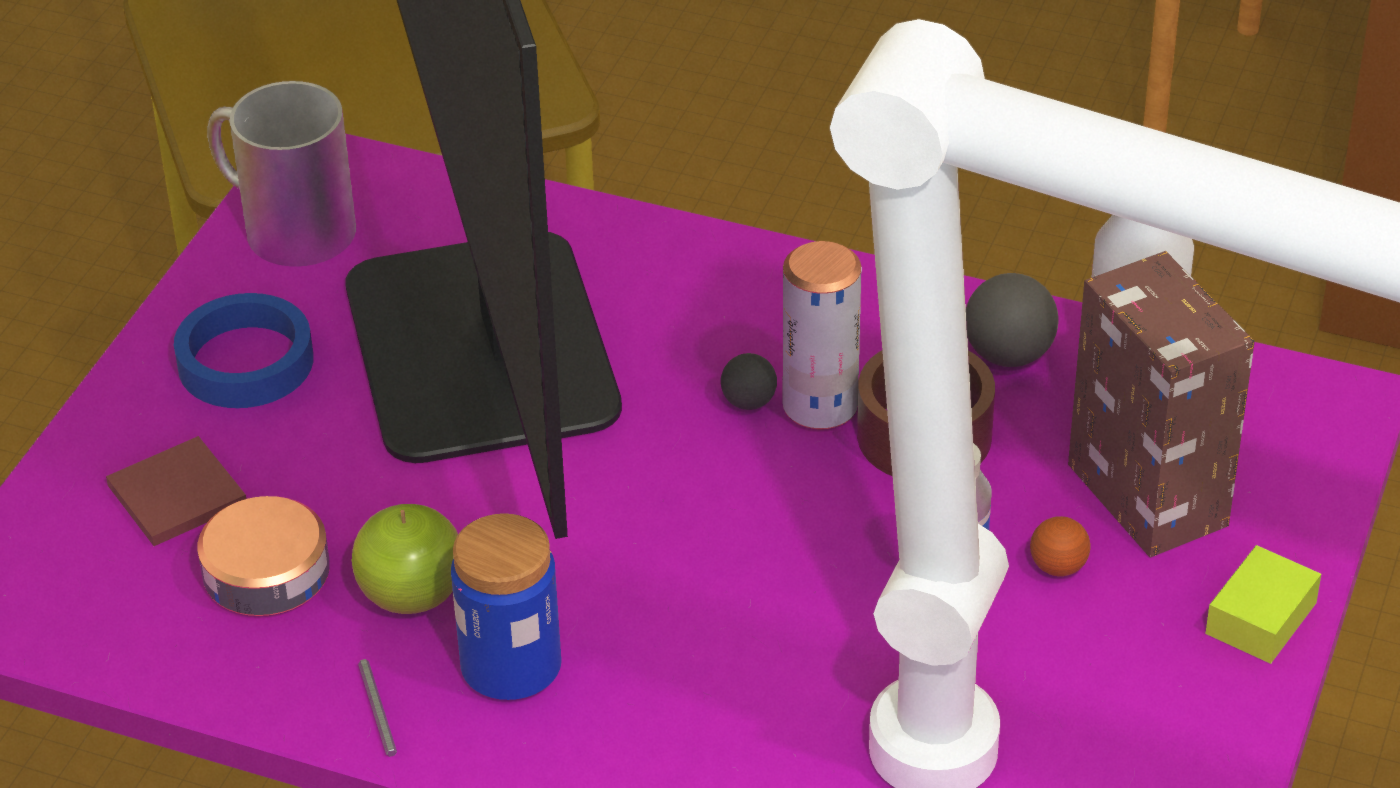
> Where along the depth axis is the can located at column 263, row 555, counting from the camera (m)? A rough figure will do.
2.0 metres
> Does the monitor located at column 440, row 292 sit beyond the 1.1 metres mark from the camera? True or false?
true
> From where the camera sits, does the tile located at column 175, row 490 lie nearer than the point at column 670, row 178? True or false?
true
